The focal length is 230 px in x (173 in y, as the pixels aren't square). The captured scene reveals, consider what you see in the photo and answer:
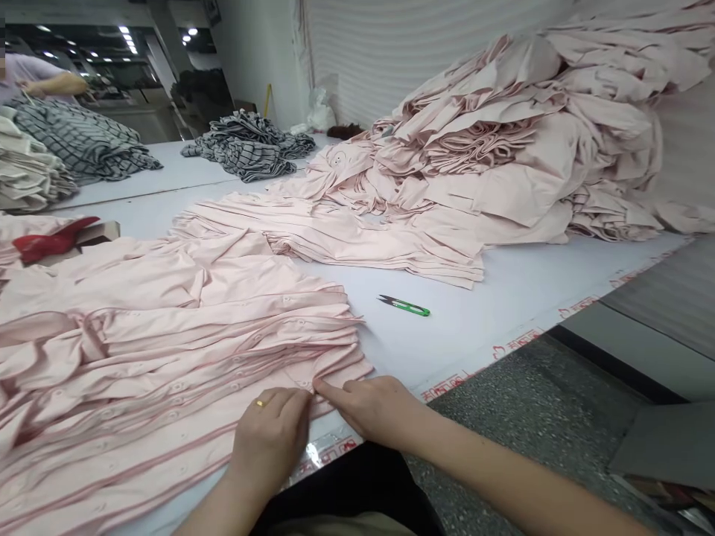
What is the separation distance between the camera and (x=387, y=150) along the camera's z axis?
2.485ft

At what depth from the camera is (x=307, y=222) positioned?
0.58 meters

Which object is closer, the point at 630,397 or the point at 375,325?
the point at 375,325

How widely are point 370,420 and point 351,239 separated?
18.67 inches

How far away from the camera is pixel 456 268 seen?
0.57 meters

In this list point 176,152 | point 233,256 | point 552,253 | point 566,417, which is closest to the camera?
point 233,256

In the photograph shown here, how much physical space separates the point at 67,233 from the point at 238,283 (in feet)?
2.03

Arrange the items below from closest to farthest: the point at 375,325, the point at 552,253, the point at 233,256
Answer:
the point at 375,325 → the point at 233,256 → the point at 552,253

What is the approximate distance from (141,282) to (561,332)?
6.541ft

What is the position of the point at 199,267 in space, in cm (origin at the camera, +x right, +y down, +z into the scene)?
(-34.8, 0.0, 46.9)

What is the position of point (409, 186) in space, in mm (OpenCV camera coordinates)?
(162, -351, 773)

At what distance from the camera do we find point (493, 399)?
3.759 feet

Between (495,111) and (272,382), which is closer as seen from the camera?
(272,382)

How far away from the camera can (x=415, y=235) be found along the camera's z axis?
633 mm

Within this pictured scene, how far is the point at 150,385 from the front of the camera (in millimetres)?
302

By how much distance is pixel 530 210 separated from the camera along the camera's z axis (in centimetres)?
61.5

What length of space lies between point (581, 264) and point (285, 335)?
728 millimetres

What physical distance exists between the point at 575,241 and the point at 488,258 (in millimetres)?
300

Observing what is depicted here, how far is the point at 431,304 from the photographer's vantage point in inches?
19.27

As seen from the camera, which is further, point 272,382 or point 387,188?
point 387,188

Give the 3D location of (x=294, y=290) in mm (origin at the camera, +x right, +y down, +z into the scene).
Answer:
(-129, 60, 457)

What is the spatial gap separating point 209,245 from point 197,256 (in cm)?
4.5

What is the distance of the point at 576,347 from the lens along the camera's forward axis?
1494mm
